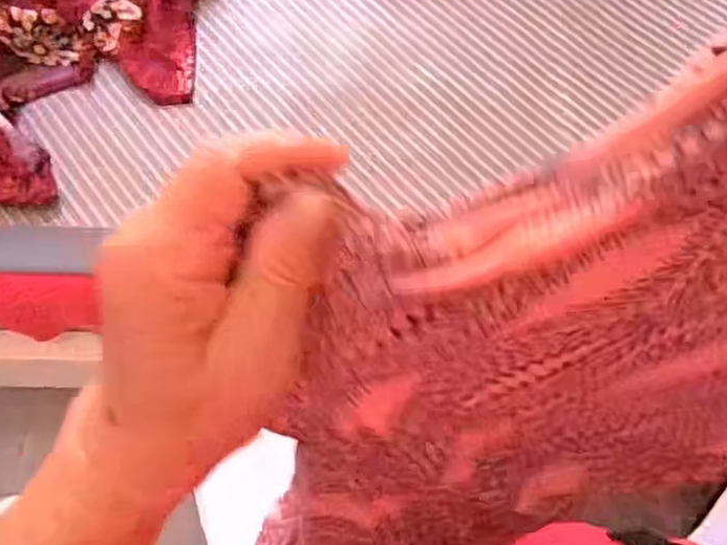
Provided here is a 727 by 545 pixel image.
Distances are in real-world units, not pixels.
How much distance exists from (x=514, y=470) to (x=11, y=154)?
48.6 centimetres

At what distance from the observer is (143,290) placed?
0.21 meters

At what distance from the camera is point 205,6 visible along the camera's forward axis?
65.4 cm

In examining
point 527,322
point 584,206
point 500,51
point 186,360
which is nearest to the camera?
point 584,206

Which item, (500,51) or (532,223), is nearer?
(532,223)

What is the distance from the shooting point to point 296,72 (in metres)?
0.63

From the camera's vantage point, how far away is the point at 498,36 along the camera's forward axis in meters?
0.63

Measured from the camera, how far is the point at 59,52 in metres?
0.64

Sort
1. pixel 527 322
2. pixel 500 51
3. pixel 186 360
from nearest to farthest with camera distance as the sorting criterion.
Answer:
pixel 186 360, pixel 527 322, pixel 500 51

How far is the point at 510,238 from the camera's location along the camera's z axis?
7.83 inches

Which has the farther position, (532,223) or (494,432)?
(494,432)

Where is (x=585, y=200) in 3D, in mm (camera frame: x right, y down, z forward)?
(60, -20, 186)

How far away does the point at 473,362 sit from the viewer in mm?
264

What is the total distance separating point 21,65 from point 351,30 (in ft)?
0.97

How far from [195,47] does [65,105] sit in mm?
124

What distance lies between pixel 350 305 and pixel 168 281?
0.190 feet

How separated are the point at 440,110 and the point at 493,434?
14.15 inches

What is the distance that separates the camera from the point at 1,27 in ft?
1.99

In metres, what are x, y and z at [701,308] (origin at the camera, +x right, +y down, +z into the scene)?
(0.115, 0.012, 0.239)

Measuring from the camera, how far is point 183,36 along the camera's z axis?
635mm

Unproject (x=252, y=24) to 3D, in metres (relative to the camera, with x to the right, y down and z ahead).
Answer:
(-0.105, -0.236, 0.650)

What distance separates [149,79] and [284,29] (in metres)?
0.13
